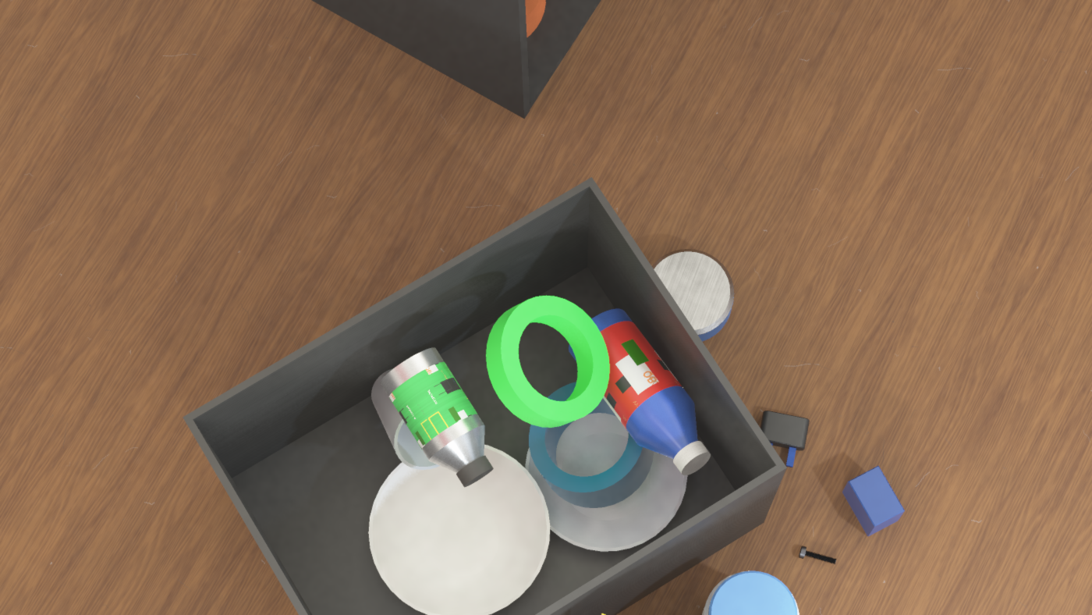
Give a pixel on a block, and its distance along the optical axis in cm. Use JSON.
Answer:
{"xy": [873, 501], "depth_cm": 194.0}

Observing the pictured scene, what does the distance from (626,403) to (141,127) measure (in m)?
0.581

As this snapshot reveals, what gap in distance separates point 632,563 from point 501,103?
0.547 m

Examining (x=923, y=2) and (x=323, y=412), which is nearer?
(x=323, y=412)

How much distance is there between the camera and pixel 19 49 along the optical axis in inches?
83.93

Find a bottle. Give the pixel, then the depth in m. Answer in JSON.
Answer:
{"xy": [439, 415], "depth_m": 1.838}

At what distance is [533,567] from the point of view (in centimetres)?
192.9

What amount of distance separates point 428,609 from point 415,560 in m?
0.063

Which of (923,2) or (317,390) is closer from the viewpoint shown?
(317,390)

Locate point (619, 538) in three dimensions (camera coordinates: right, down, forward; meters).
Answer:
(0.067, 0.209, 1.959)

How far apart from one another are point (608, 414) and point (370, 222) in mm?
304

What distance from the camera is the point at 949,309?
204.2 centimetres

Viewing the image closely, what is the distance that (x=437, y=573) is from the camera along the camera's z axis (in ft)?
6.444

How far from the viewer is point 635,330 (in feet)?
6.244

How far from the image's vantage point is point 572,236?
1943 millimetres

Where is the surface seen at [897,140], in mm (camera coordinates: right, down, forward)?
(340, -161, 2094)

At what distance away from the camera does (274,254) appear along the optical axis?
6.776 feet

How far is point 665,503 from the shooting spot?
6.459ft
